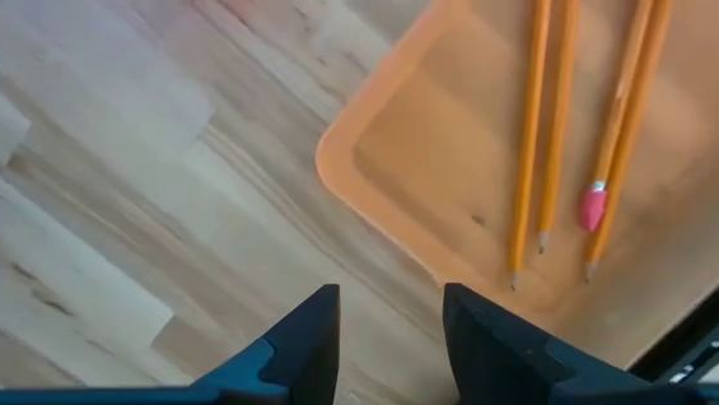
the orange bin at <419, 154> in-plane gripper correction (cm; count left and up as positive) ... [-2.7, +1.0]
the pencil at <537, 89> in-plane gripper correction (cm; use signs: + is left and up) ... [-9.2, +4.8]
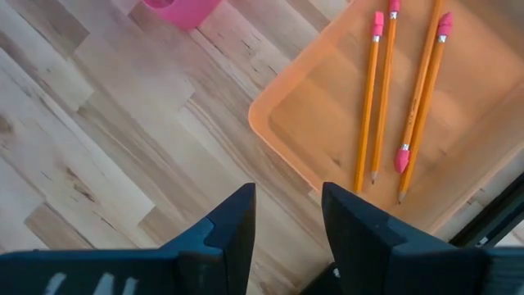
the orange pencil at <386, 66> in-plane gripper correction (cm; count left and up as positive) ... [-11.5, +3.8]
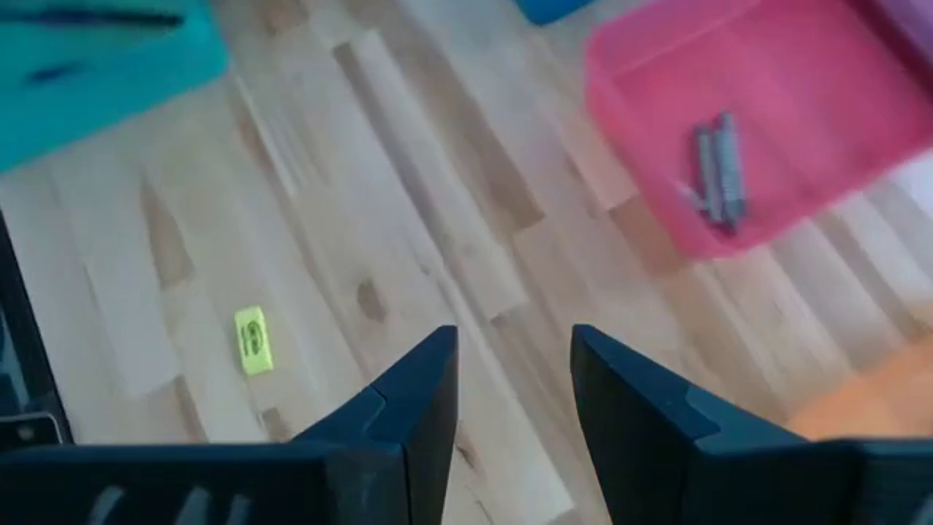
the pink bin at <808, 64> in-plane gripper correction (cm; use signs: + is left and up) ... [-26.6, +7.4]
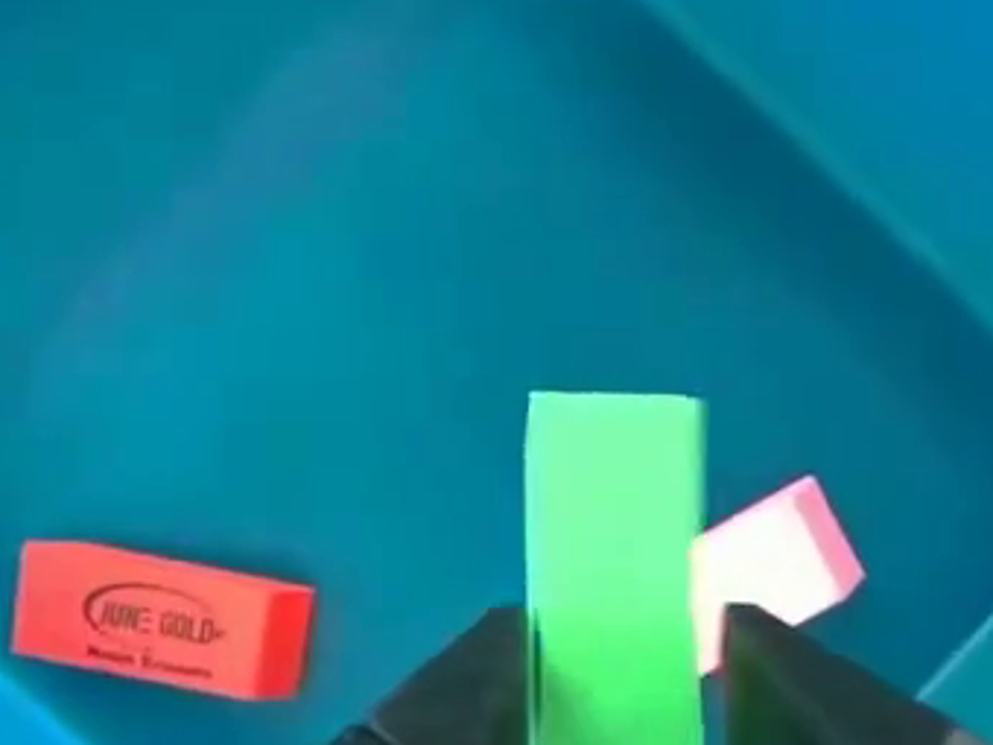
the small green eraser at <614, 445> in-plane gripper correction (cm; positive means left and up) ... [+0.4, +2.5]
